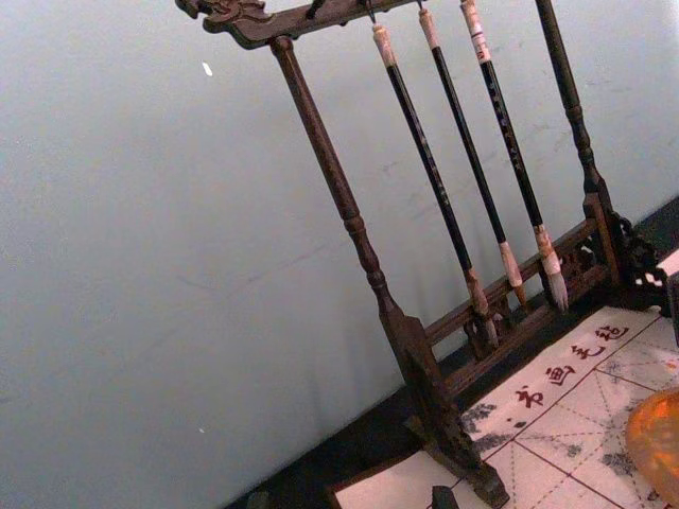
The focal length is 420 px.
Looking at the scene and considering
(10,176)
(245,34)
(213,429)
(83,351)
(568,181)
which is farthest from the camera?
(568,181)

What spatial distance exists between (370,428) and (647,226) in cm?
40.0

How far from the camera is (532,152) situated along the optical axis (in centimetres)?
45.7

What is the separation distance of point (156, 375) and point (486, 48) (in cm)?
35.1

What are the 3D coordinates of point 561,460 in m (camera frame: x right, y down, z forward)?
(0.130, 0.126, 0.244)

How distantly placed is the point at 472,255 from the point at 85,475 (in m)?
0.403

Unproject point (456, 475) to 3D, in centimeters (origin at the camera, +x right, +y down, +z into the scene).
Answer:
(7.4, 14.5, 26.5)

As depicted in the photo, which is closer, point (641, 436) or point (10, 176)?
point (641, 436)

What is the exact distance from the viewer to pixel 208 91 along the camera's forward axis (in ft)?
1.103

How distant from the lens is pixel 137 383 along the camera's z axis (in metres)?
0.343

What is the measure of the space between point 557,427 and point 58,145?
39.7 cm

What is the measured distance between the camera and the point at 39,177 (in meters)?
0.304

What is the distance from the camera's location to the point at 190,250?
345mm

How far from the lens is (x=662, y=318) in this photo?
308mm

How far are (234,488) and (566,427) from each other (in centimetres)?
28.5

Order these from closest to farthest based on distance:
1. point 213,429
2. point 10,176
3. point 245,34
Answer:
point 245,34, point 10,176, point 213,429

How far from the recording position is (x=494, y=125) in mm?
440

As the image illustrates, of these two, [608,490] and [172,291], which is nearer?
[608,490]

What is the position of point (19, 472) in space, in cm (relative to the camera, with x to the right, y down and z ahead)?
(-24.8, 17.3, 32.0)

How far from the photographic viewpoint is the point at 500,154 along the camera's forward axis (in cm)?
44.6

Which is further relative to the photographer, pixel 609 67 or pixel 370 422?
pixel 609 67

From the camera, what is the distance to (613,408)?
0.261 m

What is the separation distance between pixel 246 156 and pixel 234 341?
161 mm
